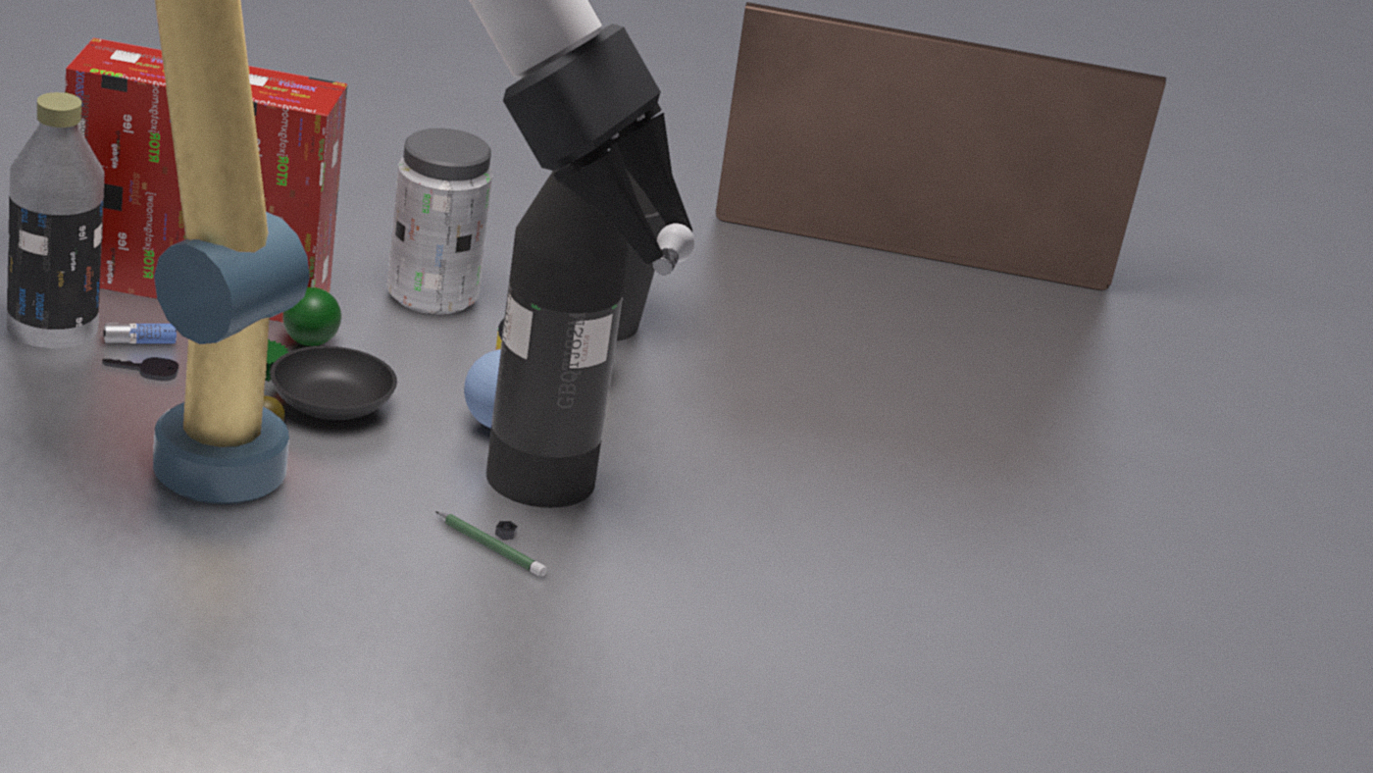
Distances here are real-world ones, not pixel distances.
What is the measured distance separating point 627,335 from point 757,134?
9.53 inches

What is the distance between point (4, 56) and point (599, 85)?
3.362ft

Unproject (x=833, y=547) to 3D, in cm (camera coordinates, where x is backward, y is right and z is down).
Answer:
(-185.4, 10.0, 11.0)

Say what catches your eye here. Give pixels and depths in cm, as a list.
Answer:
- battery (139,334): 195.6 cm
- bottle (55,231): 189.7 cm

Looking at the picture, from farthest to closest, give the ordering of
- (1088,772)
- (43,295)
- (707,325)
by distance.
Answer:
(707,325) → (43,295) → (1088,772)

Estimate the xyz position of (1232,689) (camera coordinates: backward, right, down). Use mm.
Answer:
(-1770, 354, 196)

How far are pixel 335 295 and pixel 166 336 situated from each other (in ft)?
0.514

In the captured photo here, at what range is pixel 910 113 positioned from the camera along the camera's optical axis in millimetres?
2179

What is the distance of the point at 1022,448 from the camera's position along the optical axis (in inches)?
79.19

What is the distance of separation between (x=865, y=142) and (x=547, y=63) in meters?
0.735

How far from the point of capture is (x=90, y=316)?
1.950m

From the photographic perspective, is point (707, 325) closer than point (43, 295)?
No

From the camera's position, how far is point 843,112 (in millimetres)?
2189

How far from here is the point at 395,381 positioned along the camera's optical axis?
1925 millimetres

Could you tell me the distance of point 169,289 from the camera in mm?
1742

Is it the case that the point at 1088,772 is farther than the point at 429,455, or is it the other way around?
the point at 429,455

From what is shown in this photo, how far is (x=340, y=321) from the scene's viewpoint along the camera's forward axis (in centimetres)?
199.1

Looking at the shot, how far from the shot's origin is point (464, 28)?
2.571 metres
